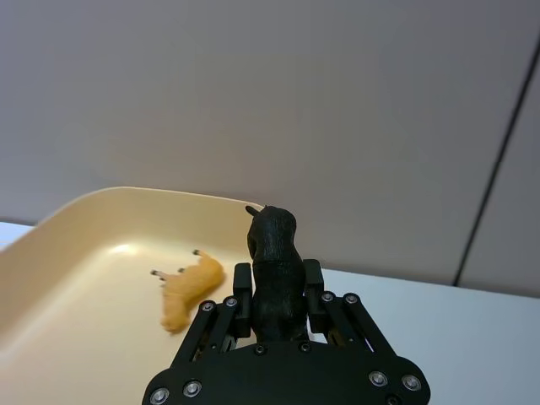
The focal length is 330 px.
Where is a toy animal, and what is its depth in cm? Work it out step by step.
Pixel: (274, 254)
Opposite edges: (253, 274), (304, 271)
Size in the image = √((304 − 253)² + (274 − 271)²) = 51 px
Physical size ≈ 2.4 cm
Depth = focal length × physical size ÷ size in the image = 330 × 2.4 ÷ 51 = 15.5 cm
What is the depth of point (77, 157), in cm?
38.1
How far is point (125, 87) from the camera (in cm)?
31.4
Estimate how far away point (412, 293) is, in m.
0.330
